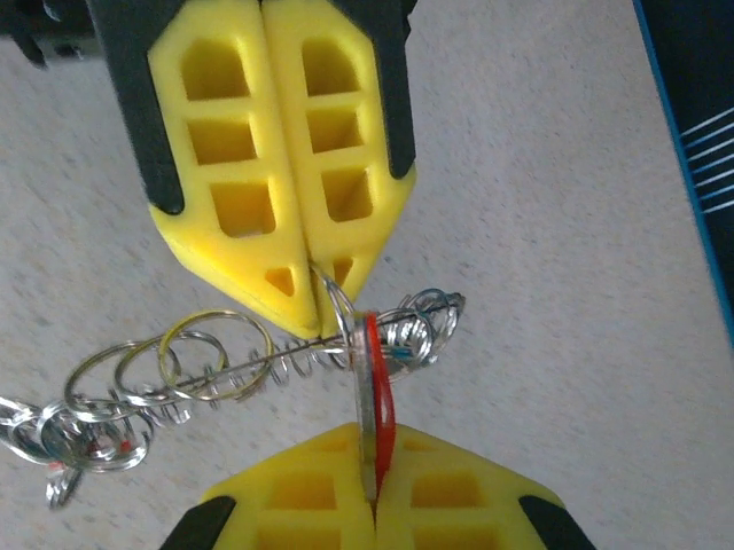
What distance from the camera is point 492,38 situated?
1.535ft

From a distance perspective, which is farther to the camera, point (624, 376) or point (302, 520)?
point (624, 376)

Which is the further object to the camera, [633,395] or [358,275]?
[633,395]

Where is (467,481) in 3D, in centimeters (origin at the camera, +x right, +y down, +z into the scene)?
(1.5, 3.1, 6.9)

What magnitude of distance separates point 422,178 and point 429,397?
0.587 feet

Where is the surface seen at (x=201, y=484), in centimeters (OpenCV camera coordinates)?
(-9.5, 11.7, 25.4)

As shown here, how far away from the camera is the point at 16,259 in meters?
0.246

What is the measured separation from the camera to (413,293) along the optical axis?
0.345 meters

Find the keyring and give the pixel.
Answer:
(247, 367)

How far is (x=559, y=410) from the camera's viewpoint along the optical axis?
1.223ft

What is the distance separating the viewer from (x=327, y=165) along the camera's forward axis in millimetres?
84

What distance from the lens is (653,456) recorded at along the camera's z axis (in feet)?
1.327

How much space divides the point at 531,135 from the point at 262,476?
1.505 feet

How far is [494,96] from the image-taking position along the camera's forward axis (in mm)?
445

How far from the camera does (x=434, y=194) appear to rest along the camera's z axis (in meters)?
0.380

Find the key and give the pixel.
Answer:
[377, 401]

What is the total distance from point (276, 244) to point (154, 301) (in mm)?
218

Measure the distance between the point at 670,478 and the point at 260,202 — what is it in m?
0.479

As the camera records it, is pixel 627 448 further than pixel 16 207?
Yes
